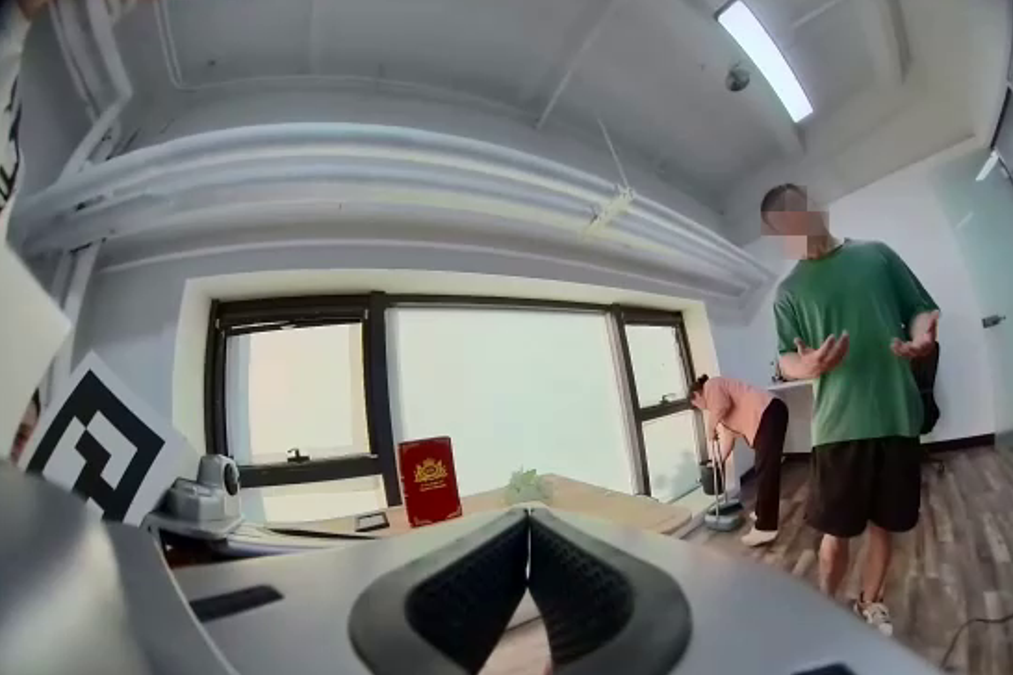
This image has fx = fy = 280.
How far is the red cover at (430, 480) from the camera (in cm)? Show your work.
Real size ~ 17.3 cm
Edges: (402, 485), (456, 477)
Size in the image = sqrt((456 - 402)**2 + (485 - 477)**2) = 55 px
Depth = focal length * real size / size in the image = 280 * 17.3 / 55 = 88.1 cm
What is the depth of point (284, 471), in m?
1.06
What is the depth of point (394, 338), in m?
1.47
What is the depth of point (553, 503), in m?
0.88
